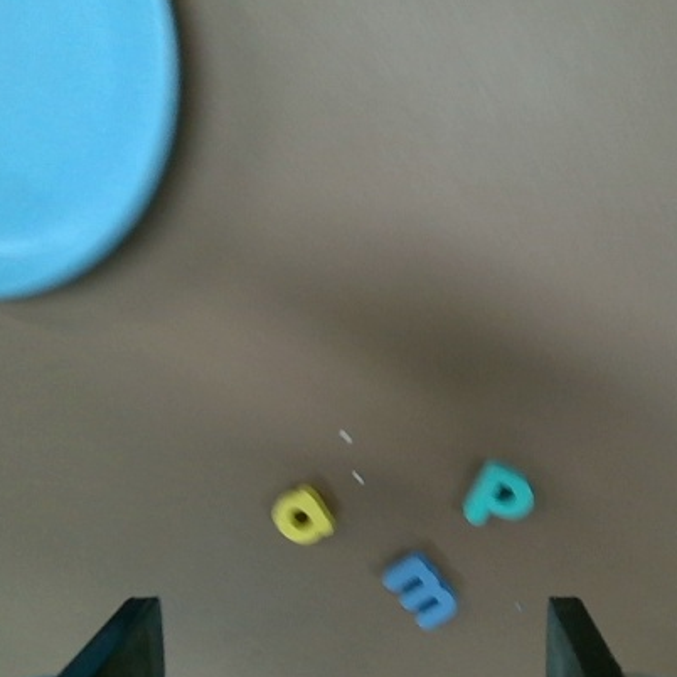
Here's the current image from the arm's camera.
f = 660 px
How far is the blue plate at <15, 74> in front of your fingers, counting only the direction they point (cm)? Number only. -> 12.1
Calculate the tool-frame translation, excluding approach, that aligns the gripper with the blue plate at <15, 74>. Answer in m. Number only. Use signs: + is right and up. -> (-0.149, 0.173)
